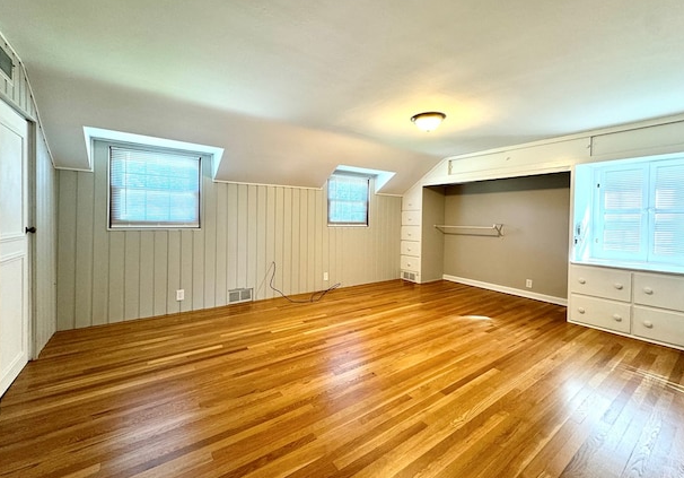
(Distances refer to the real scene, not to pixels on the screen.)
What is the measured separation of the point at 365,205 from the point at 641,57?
4020 millimetres

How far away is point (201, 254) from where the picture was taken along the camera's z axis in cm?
396

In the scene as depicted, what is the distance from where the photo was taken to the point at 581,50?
1.85 metres

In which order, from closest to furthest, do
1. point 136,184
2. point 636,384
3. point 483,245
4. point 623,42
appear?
point 623,42, point 636,384, point 136,184, point 483,245

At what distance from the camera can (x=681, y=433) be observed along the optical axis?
1.67m

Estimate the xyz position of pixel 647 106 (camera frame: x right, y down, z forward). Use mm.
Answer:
(2827, -1220, 2686)

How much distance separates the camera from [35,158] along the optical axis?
2470 mm

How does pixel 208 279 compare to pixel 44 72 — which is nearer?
pixel 44 72

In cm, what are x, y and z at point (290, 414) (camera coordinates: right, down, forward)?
(-32, 110, 182)

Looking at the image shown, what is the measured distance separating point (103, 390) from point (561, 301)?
17.8ft

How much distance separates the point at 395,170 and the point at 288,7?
3734 mm

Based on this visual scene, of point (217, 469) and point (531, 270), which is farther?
point (531, 270)

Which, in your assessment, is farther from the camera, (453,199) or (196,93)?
(453,199)

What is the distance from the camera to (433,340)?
117 inches

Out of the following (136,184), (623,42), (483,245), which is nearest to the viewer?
(623,42)

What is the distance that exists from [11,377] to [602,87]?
16.4 ft

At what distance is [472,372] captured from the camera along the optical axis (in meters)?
2.35

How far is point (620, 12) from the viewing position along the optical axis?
152 cm

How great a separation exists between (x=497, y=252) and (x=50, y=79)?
594cm

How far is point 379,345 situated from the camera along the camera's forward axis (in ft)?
9.45

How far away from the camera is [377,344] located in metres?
2.91

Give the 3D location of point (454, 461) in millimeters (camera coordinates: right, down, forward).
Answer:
(571, 1132, 1464)

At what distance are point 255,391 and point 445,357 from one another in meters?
1.63
